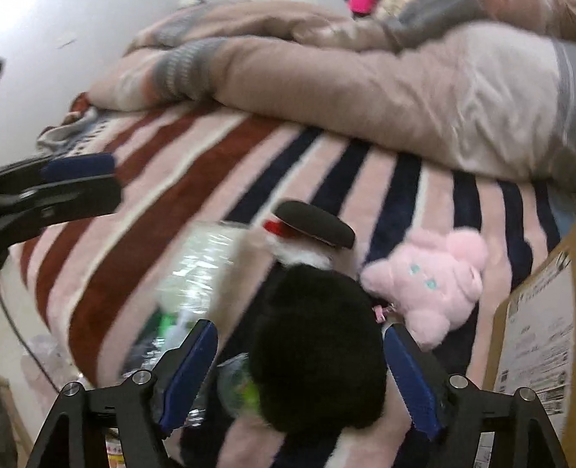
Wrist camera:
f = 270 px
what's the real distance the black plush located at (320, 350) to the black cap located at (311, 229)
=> 86 millimetres.
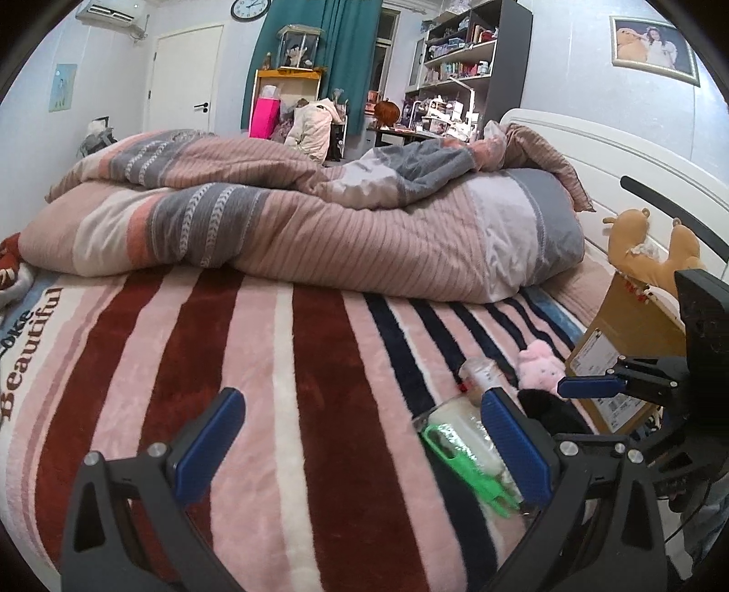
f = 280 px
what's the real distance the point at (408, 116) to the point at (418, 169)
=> 2319 millimetres.
